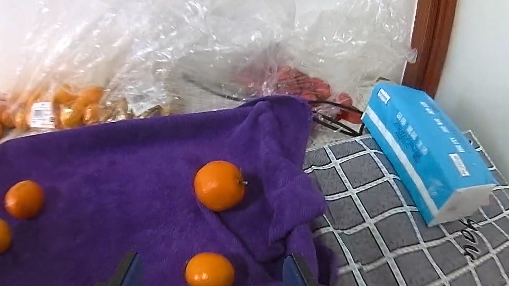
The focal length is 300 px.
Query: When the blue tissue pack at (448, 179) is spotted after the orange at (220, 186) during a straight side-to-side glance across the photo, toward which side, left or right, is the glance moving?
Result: Right.
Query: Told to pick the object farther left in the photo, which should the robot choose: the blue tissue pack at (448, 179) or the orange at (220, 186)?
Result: The orange.
